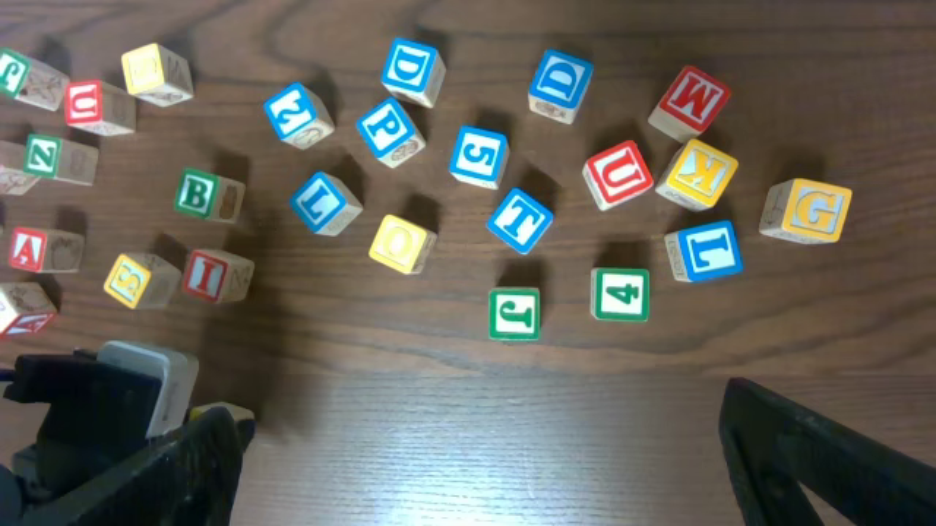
Input: Suppose the picture is reflected across a vertical line. Would the yellow cube at <699, 173> then sit to the left or right of the wooden cube at <141, 284>?
(A) left
(B) right
Output: A
Input: If a pointer landed on the wooden cube at <141, 284> when it was meant for the yellow cube at <699, 173>, which direction would correct it, left or right?
(A) right
(B) left
Output: A
